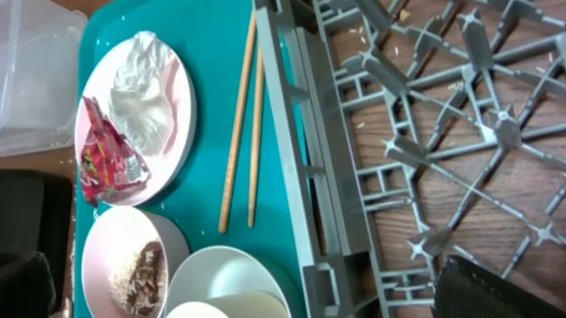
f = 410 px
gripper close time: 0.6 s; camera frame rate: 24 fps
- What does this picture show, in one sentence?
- It shows a teal tray with used dishes, wrappers and chopsticks next to a grey plastic rack on a wood-look surface.
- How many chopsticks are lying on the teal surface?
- Two chopsticks
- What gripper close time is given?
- 0.6 s
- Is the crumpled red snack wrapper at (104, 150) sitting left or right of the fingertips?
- Left
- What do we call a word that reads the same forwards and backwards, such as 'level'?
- A word that reads the same in both directions is called a palindrome.
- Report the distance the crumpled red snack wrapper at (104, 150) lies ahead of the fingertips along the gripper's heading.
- 31.2 cm
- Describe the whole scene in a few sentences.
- A teal tray holds a plate with crumpled wrappers, a pair of wooden chopsticks, and some light-coloured bowls or cups. To the right, a grey plastic rack or crate with an open lattice rests on a brown wood-look surface with crumbs scattered on it. A clear plastic container is in the upper left corner.
